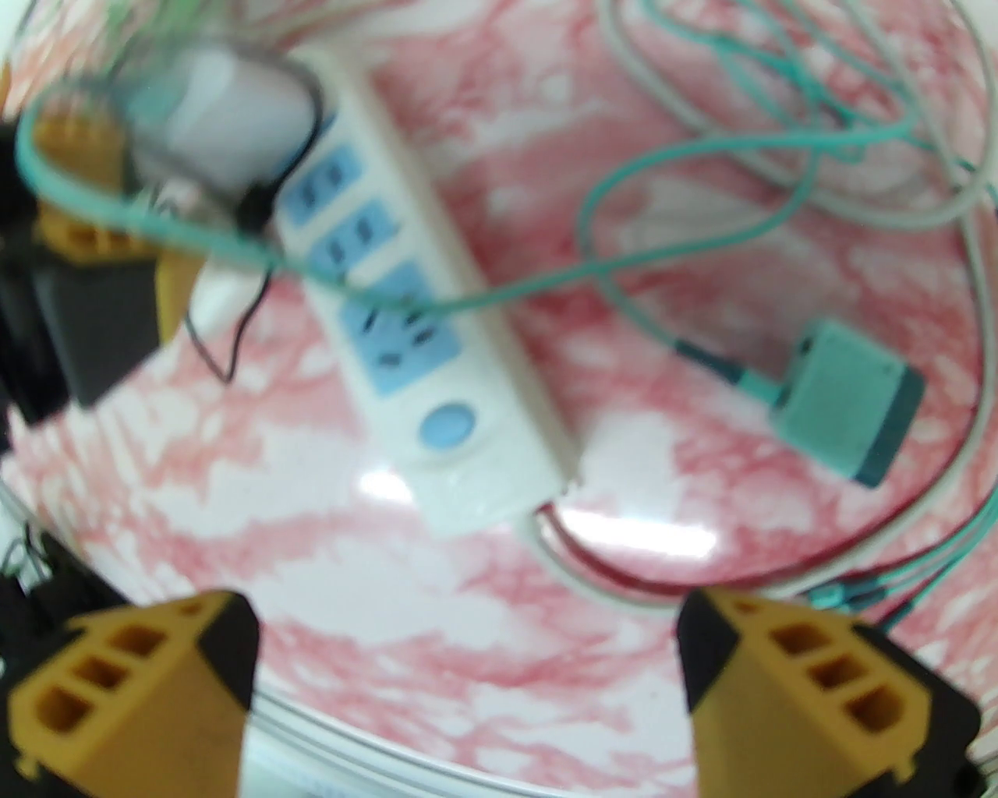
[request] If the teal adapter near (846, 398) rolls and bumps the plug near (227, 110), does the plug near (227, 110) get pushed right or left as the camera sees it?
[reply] left
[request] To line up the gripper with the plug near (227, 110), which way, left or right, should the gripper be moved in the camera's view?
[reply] left
